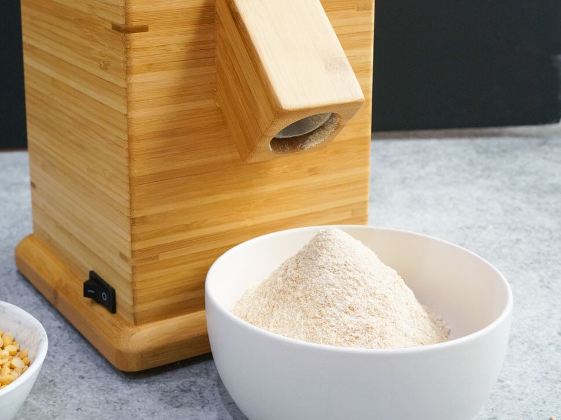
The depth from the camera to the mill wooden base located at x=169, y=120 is 800 mm.
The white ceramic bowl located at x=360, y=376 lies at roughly 693 mm from the camera.
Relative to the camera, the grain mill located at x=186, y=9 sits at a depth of 788 mm.
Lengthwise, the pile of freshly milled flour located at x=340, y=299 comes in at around 108 mm.
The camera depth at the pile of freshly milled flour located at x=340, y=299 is 744 mm.
